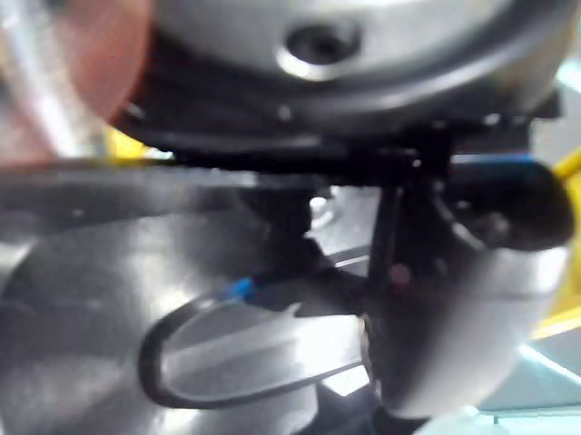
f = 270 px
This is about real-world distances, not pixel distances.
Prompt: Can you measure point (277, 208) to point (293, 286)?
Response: Going straight from point (277, 208) to point (293, 286) covers 2.5 cm.

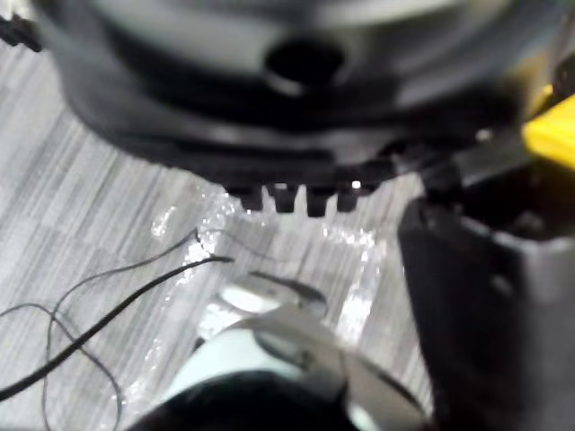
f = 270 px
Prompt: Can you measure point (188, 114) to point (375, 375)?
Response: Going straight from point (188, 114) to point (375, 375) covers 9.9 cm.

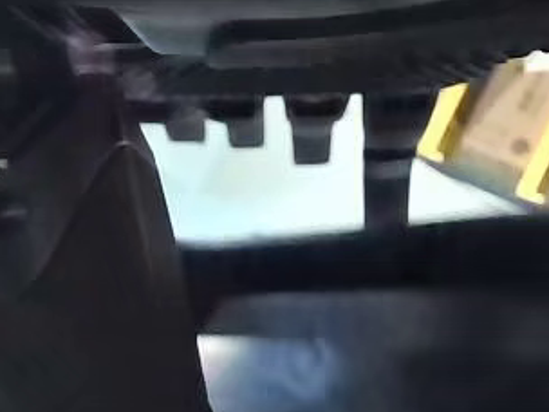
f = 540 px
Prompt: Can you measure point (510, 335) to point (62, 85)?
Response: Going straight from point (510, 335) to point (62, 85) covers 15.0 cm.

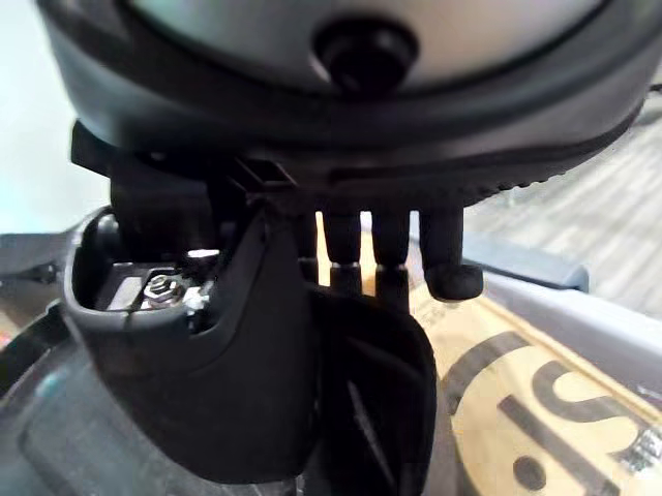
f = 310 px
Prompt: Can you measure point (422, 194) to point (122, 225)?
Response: Going straight from point (422, 194) to point (122, 225) covers 6.4 cm.

